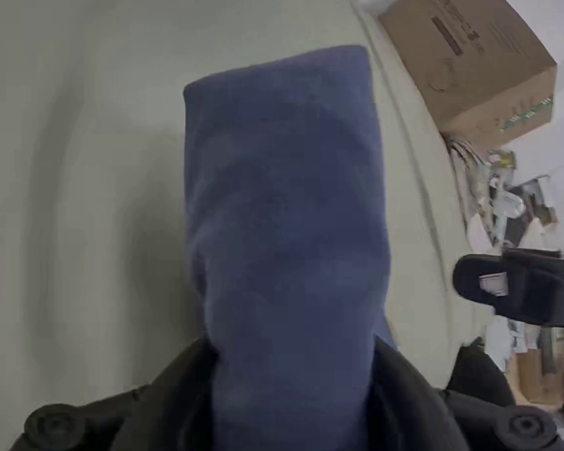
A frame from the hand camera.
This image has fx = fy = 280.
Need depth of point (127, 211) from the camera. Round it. 5 in
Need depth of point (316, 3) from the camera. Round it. 17 in
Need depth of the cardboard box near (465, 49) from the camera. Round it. 27 in
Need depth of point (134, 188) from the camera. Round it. 5 in
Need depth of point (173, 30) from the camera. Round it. 7 in
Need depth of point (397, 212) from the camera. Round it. 13 in
